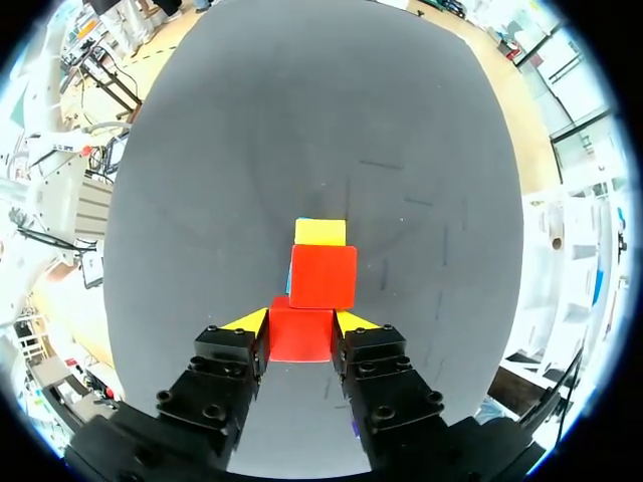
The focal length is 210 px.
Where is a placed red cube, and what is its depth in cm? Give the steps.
Position in the image: (325, 270)
Endpoints: (291, 275), (356, 278)
Apparent size = sqrt((356 - 291)^2 + (278 - 275)^2) = 65 px
Physical size ≈ 2.9 cm
Depth = focal length * physical size / apparent size = 210 * 2.9 / 65 = 9.4 cm
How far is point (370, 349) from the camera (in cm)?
6.9
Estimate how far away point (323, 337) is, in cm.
9.6
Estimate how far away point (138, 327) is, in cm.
20.0
